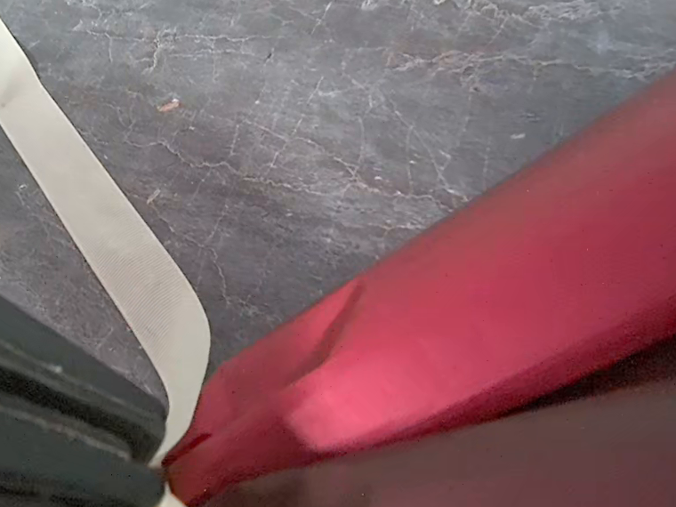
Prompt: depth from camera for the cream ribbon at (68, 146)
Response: Approximately 18.6 centimeters.

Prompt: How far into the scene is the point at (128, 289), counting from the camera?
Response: Approximately 17.0 centimeters.

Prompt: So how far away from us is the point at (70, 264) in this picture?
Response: Approximately 17.3 centimeters.

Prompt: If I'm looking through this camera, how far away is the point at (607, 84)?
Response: Approximately 18.9 centimeters.

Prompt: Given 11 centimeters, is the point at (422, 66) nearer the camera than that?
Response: No.

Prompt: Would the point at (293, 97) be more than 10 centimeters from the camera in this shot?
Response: Yes.

